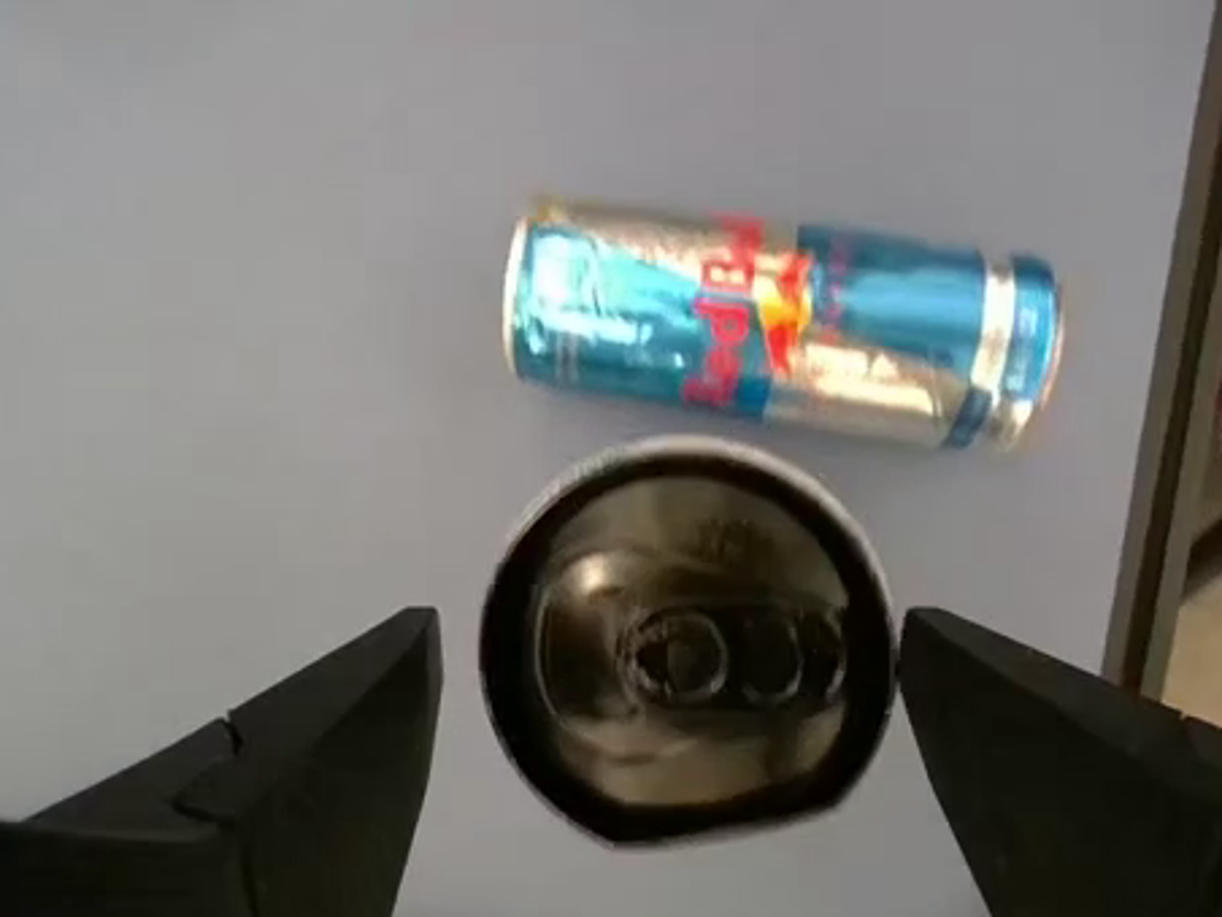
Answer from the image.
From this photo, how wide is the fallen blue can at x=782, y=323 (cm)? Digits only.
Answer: 4.9
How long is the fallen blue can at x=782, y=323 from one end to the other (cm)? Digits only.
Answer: 13.8
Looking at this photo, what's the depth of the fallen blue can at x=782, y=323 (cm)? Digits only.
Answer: 21.7
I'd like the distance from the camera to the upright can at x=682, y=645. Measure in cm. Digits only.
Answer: 11.7
